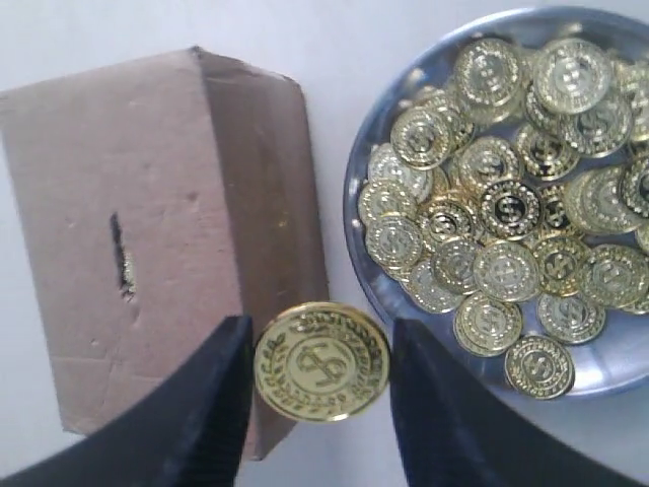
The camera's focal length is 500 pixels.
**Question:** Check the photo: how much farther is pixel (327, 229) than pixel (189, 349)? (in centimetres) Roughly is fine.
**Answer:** 8

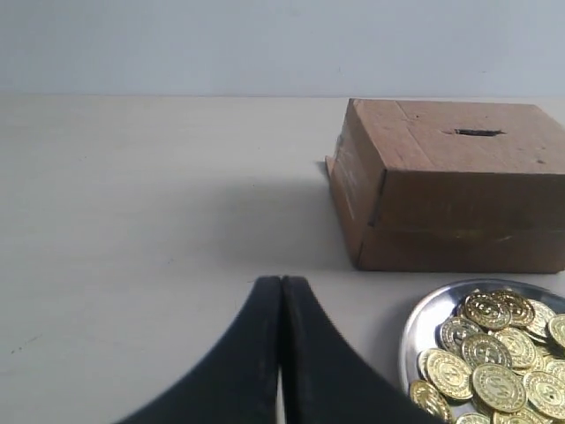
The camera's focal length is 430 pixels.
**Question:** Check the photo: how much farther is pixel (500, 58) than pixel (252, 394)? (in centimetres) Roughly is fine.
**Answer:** 63

